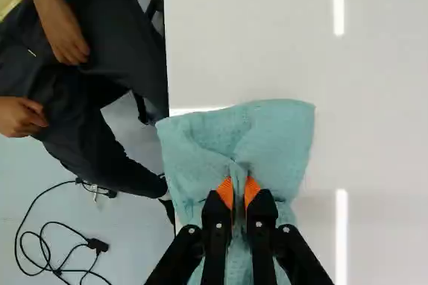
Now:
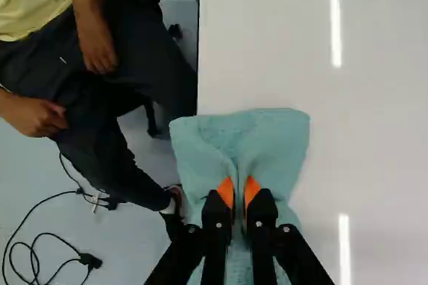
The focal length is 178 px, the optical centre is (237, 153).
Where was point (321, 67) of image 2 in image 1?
[303, 57]
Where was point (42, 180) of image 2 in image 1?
[40, 172]
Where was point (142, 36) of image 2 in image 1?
[111, 20]
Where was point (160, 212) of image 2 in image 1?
[159, 198]
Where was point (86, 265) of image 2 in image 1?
[94, 249]
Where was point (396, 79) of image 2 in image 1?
[389, 68]
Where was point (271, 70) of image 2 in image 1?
[246, 63]
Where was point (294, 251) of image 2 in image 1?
on the gripper
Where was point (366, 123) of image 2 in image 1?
[352, 121]
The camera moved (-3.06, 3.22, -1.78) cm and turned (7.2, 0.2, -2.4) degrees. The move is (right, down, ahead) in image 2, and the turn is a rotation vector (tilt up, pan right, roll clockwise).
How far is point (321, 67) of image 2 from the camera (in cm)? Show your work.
In image 1: (303, 57)
Lens distortion: small
Without the rotation = (303, 57) rotated by (-7.2, -0.2, 2.4) degrees = (302, 87)
Parallax in y = 87 - 67 = 20 px
Pixels from centre = 87 - 153 = -66 px
Depth = (focal length * move down - pixels from centre * move ahead) / parallax = (178 * 3.22 - (-66) * (-1.78)) / 20 = (573.16 - 117.48) / 20 = 455.68 / 20 = 22.8 cm
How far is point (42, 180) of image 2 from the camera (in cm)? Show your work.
In image 1: (40, 172)
Lens distortion: too large to triangulate
Estimated depth ~ 108.3 cm
